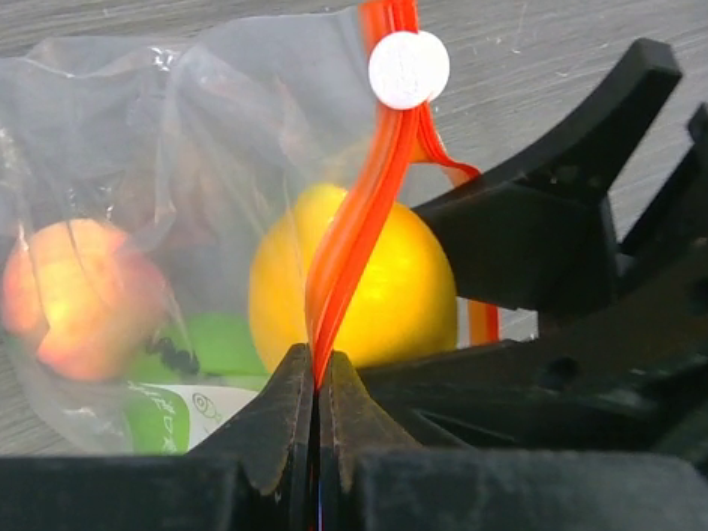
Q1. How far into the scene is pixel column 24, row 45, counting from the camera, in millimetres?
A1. 339 millimetres

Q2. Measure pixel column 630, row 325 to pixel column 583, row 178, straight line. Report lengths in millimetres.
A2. 78 millimetres

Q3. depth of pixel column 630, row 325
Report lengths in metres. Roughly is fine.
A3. 0.12 metres

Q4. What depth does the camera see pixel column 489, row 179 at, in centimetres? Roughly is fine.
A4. 20 centimetres

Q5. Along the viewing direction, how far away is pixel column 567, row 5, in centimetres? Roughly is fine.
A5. 52 centimetres

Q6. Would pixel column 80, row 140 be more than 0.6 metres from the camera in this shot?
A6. no

